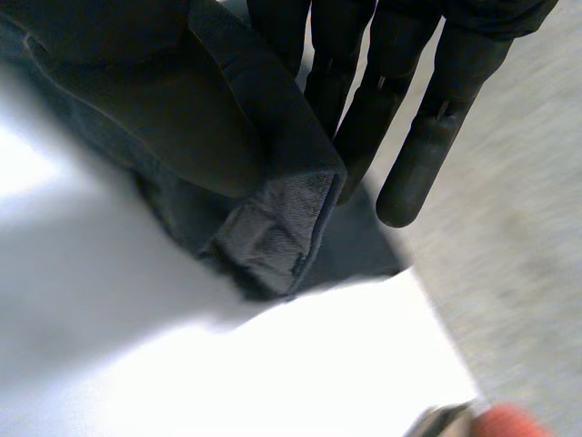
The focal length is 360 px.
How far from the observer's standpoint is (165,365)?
154mm

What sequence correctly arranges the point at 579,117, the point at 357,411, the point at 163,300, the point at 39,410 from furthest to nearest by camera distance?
the point at 579,117
the point at 357,411
the point at 163,300
the point at 39,410

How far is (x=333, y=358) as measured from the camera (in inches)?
10.08

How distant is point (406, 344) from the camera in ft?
1.24

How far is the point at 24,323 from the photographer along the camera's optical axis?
0.398 ft

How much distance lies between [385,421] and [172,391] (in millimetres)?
189

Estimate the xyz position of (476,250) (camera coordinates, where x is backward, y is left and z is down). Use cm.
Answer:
(-51.1, -27.1, 5.1)

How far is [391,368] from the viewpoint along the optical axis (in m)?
0.32

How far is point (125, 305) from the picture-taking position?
0.15 meters

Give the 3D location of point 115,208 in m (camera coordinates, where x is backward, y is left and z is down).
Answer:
(-0.173, 0.084, -0.004)

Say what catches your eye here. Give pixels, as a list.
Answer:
- garment [273,237]

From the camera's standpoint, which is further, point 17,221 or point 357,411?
point 357,411

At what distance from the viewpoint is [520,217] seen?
48.1cm

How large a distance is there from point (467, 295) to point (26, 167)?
1.788 ft

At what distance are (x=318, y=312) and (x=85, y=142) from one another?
0.19 metres

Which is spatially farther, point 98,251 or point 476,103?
point 476,103

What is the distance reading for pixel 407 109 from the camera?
541 millimetres

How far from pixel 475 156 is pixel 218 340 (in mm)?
461
